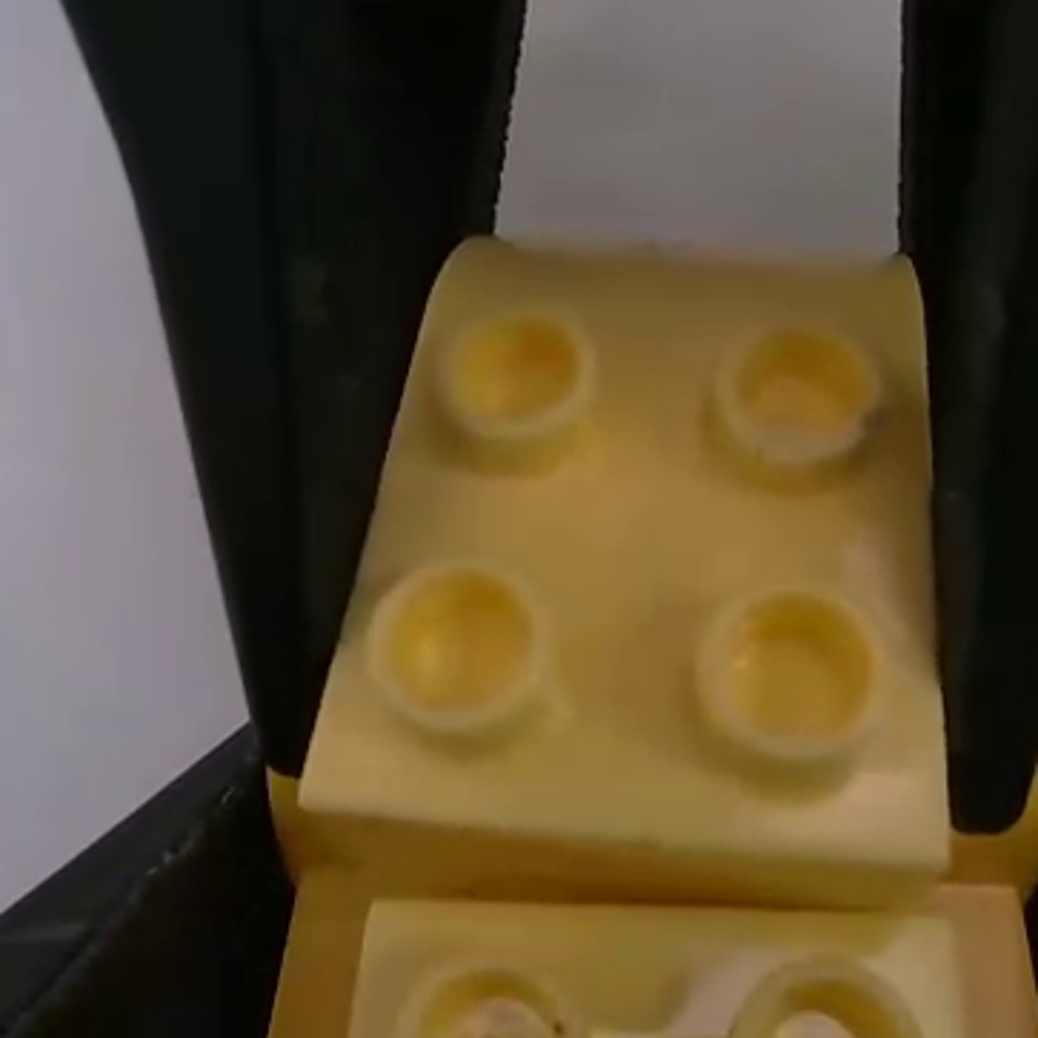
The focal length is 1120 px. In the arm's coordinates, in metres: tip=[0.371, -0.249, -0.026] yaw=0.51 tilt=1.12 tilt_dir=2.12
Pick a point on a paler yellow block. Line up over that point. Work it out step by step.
Paler yellow block: pixel (636, 673)
Going straight down, the gripper lands at: (645, 782)
Gap right in the picture ≈ 0.002 m
Gap up in the picture ≈ -0.006 m (measured parallel to the ground, though from here the point appears above the landing spot)
Picture right, in the arm's axes = (cos(yaw), sin(yaw)) = (cos(0.51), sin(0.51)) = (0.873, 0.488)
Picture up, in the arm's axes = (-sin(yaw), cos(yaw)) = (-0.488, 0.873)
Move = gap right × picture right + gap up × picture up = 0.002 × (0.873, 0.488) + (-0.006) × (-0.488, 0.873) = (0.005, -0.004) m
Goal = tip + move = (0.371, -0.249) + (0.005, -0.004) = (0.376, -0.253) m
Distance to move = √(0.005² + (-0.004)²) = 0.006 m
Lined up before the move (within 0.02 m)? 0.006 < 0.02, so yes
